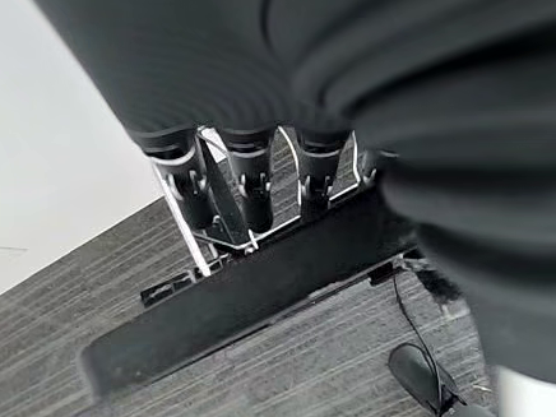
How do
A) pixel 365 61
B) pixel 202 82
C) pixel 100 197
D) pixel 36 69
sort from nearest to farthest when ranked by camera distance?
1. pixel 365 61
2. pixel 202 82
3. pixel 36 69
4. pixel 100 197

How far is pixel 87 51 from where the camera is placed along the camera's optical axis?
8.0 centimetres

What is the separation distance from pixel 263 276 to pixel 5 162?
57.9 cm

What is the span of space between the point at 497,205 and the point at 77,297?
0.856m

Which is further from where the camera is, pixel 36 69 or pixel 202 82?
pixel 36 69

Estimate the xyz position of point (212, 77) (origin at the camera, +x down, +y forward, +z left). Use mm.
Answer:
(-24, 81, 12)

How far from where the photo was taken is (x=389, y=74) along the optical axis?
6.2 centimetres

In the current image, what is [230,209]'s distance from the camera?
0.631 feet

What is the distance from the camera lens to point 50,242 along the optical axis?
0.818 m

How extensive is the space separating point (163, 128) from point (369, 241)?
6.2cm

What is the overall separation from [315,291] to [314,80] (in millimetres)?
64

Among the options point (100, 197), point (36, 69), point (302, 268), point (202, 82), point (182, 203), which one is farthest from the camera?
point (100, 197)

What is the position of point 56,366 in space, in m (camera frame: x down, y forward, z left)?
(0.310, 0.790, 0.428)

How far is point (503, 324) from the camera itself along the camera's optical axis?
0.065 meters

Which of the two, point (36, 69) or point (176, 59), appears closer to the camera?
point (176, 59)

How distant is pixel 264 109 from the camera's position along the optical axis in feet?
0.295

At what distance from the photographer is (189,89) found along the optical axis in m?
0.084

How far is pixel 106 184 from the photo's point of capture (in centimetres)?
77.0

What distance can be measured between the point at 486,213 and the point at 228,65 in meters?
0.051

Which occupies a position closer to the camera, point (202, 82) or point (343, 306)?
point (202, 82)

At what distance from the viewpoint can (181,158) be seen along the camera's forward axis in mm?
139

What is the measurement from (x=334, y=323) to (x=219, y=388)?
0.246 metres

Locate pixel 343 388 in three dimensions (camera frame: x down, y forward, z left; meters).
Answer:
(0.316, 0.653, -0.113)
